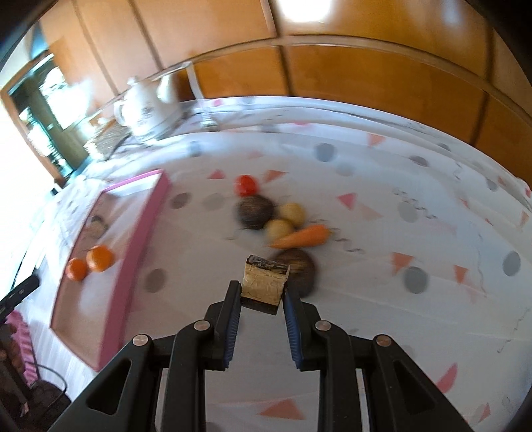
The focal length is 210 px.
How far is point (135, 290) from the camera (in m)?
0.21
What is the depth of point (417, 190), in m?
0.20
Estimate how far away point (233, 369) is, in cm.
14.9
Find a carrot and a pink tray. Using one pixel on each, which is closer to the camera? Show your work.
Carrot: at (301, 236), depth ≈ 19.0 cm
Pink tray: at (146, 229), depth ≈ 24.7 cm
Compare the depths: 19.0 < 24.7
Closer: carrot
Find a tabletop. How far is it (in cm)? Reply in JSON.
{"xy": [382, 206], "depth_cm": 21.0}
